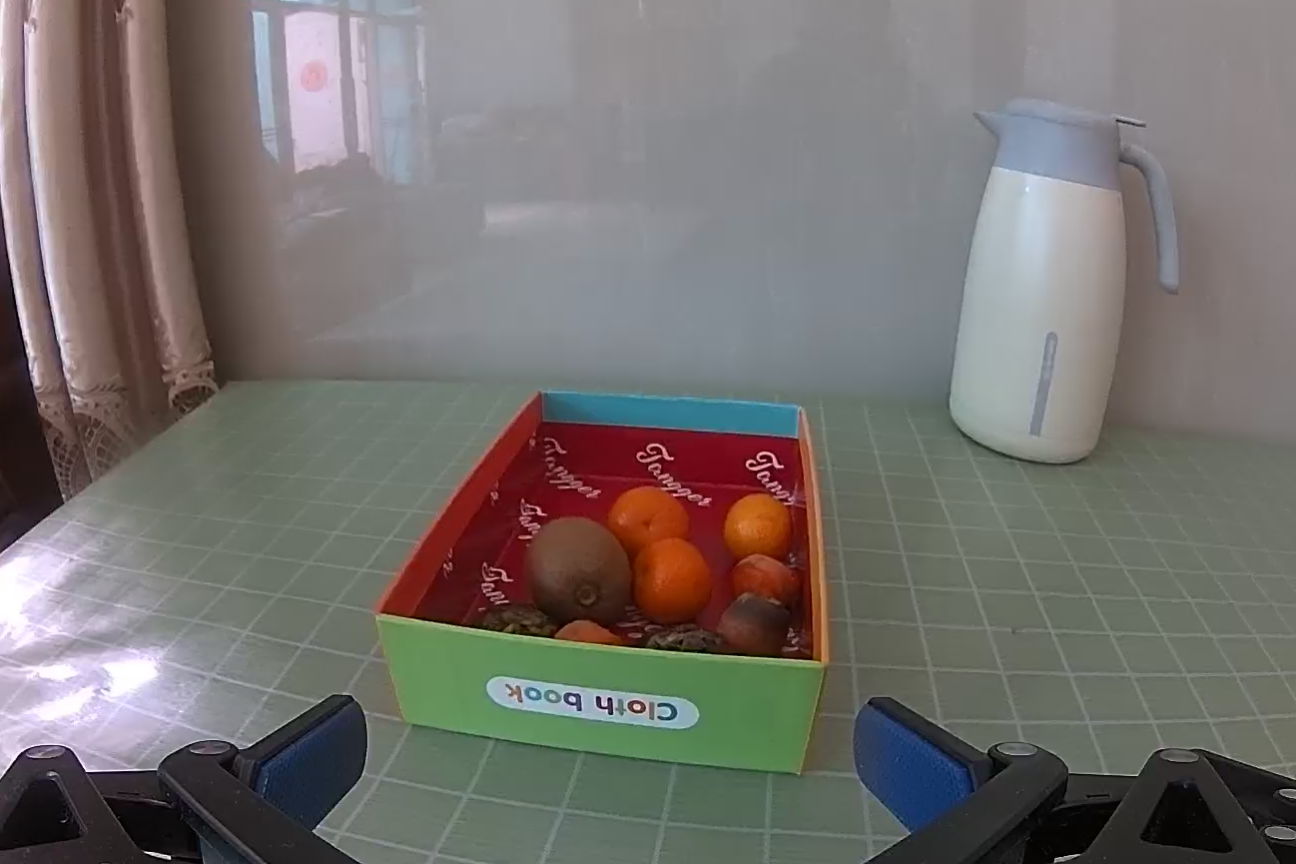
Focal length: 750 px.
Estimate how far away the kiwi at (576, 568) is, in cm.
33.6
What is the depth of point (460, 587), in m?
0.35
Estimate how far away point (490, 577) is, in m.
0.39
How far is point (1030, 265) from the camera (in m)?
0.43
